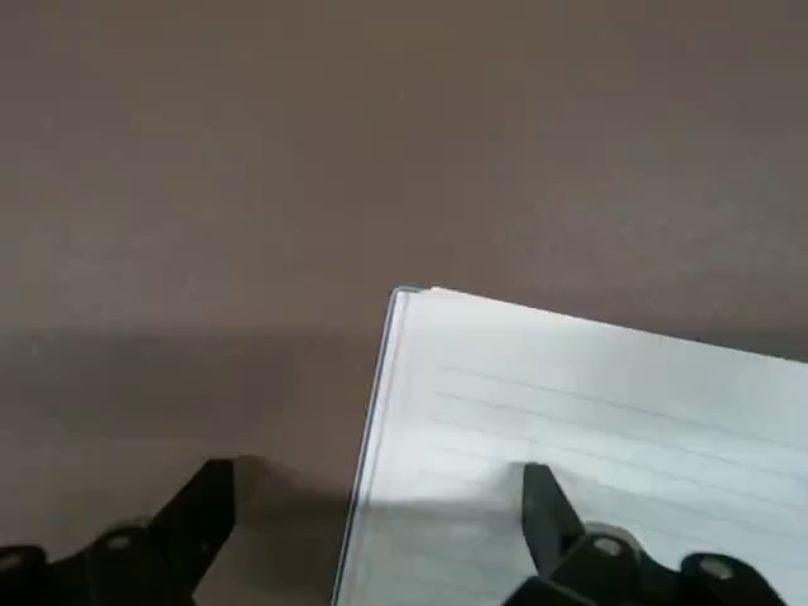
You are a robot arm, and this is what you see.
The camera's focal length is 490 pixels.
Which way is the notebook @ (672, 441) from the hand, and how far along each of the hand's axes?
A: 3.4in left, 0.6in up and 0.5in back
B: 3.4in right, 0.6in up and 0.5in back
B: 3.4in right, 0.6in up and 0.5in back
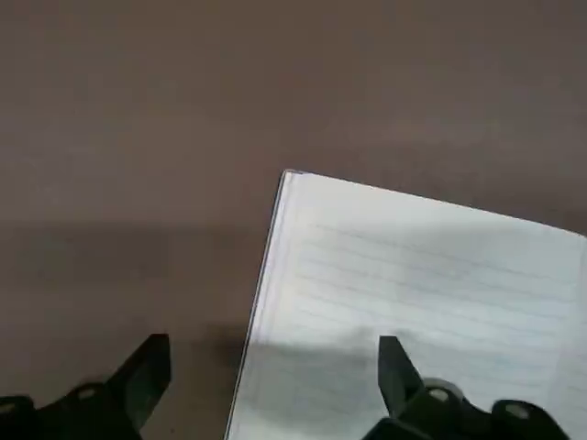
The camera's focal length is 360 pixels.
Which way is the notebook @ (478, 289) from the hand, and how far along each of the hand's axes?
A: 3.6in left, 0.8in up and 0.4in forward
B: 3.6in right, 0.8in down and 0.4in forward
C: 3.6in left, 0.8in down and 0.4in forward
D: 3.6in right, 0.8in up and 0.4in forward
D: 3.6in right, 0.8in up and 0.4in forward
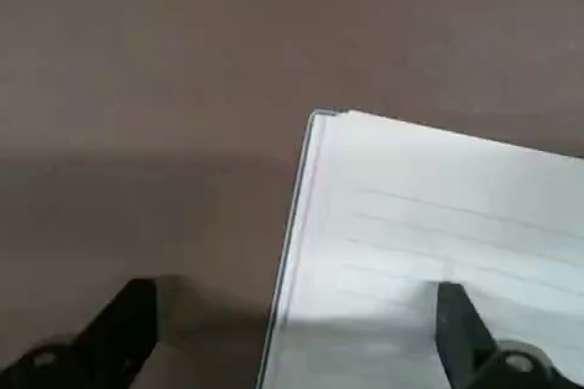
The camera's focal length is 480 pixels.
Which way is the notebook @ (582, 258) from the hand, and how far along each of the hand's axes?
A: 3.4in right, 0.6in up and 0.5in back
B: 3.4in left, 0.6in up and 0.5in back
A: 3.4in right, 0.6in up and 0.5in back
